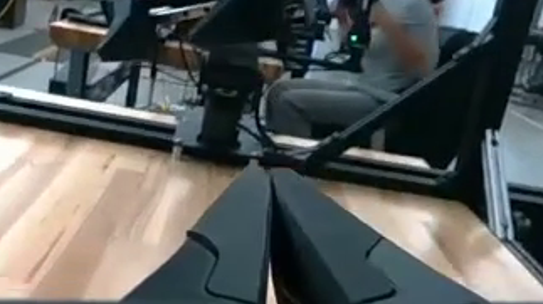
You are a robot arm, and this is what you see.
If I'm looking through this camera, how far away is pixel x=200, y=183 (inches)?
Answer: 27 inches
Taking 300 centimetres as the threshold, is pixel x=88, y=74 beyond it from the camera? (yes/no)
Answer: No
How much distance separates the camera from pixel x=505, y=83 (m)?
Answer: 0.75 metres
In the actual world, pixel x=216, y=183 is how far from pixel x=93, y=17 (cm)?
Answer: 135 centimetres
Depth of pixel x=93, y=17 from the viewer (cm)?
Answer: 182 centimetres
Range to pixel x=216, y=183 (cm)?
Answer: 69 centimetres
